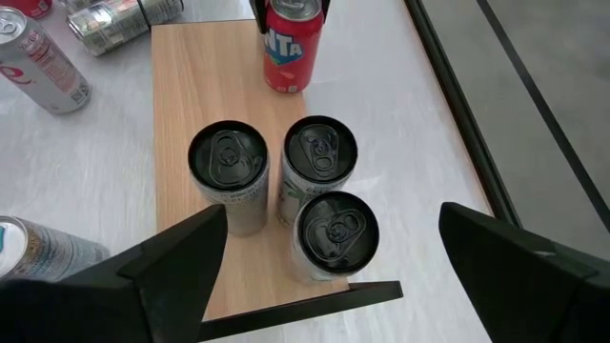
Q1. Which way does the black-topped metal can at column 335, row 234 slide in the picture if it's pulled away from the tall can at column 36, row 67, right or left?
A) right
B) left
A1. A

Q2. Which way should I slide the crop box to centre the tall can at column 36, row 67, left or right?
A) right
B) left
A2. B

Q3. Which has less clearance from the photo's bottom edge, the black-topped metal can at column 335, row 234 or the red Fanta can at column 295, row 17?
A) the black-topped metal can
B) the red Fanta can
A3. A

